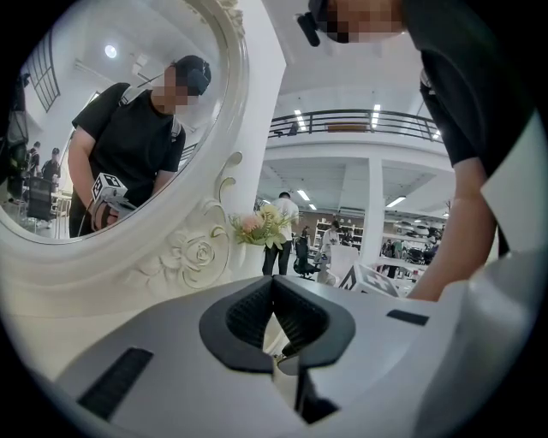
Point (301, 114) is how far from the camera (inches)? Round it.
Its depth is about 107 in.
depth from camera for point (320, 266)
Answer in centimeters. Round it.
It's roughly 296 cm from the lens.
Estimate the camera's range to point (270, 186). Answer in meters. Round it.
4.65 m.
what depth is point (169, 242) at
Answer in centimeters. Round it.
17 cm, roughly.
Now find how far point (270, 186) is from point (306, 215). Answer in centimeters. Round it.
My estimate is 190 cm.
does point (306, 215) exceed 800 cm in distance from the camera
No
